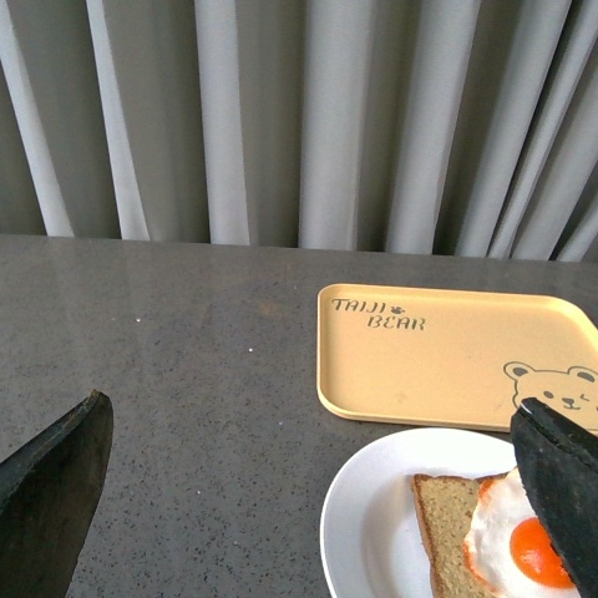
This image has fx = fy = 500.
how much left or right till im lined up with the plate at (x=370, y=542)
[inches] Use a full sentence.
To be in line with the plate at (x=370, y=542), the fingertips should slide 2.5 inches to the right.
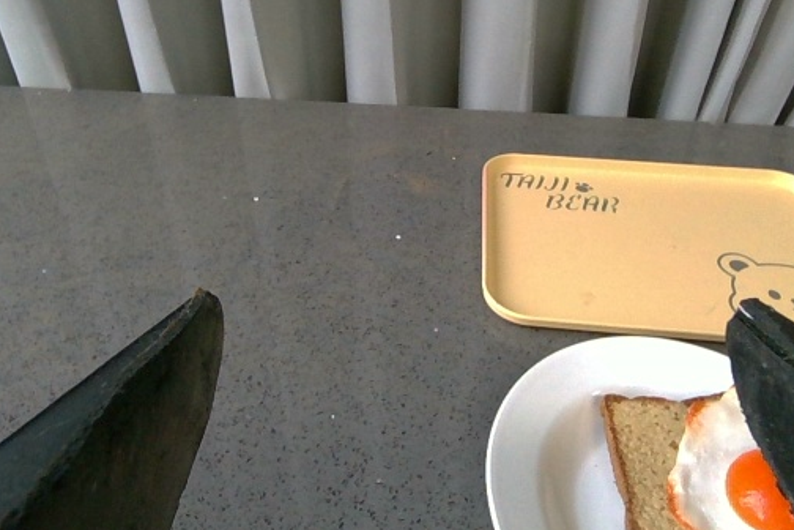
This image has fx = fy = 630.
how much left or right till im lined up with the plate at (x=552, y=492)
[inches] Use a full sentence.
To be in line with the plate at (x=552, y=492), the fingertips should slide 2.5 inches to the right.
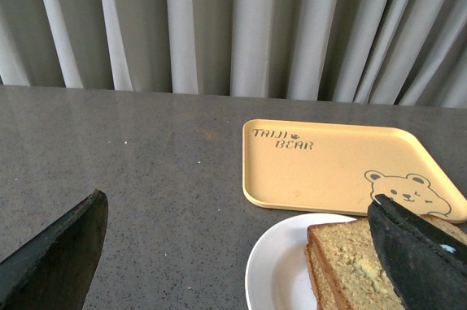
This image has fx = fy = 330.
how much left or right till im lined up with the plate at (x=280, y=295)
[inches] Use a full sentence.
To be in line with the plate at (x=280, y=295), the fingertips should slide 2.6 inches to the right.
